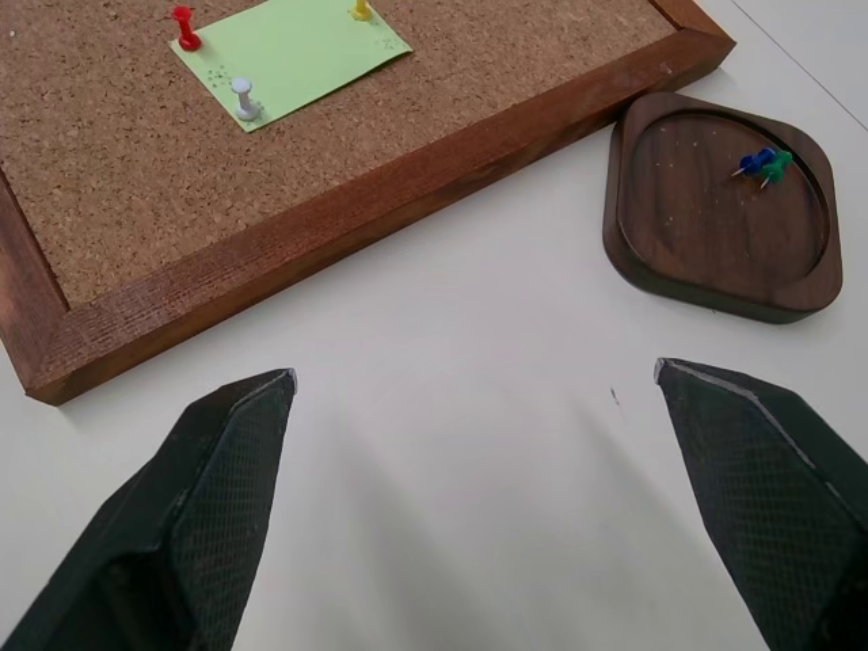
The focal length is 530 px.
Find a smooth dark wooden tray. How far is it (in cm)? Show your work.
Position in the image: (719, 206)
Endpoints: (606, 178), (838, 238)
Size in pixels = sqrt((838 - 606)^2 + (238 - 178)^2) = 240 px
True size: about 9.1 cm
Distance from the camera = focal length * true size / size in pixels = 530 * 9.1 / 240 = 20.1 cm
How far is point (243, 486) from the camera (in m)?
0.075
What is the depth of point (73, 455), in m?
0.147
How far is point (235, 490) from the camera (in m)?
0.072
